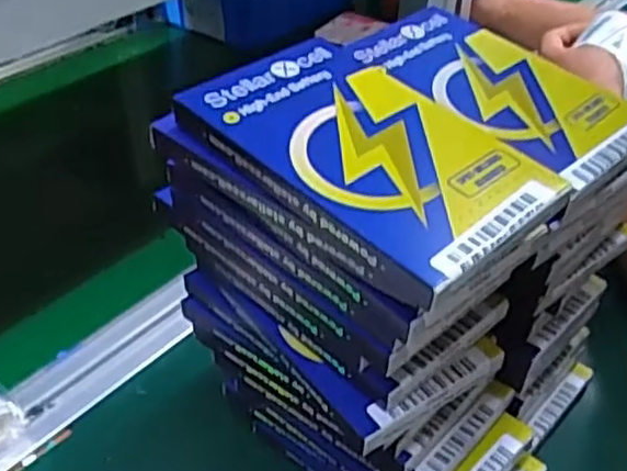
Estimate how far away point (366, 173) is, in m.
0.272
